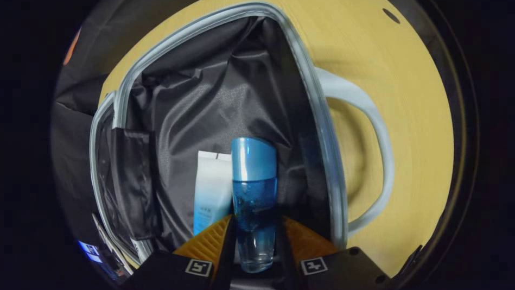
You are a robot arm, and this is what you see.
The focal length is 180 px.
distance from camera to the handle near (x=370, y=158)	20.9cm.
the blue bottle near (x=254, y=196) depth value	13.0cm.
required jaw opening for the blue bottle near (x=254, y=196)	3.5cm.
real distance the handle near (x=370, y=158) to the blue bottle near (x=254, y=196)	18.3cm.
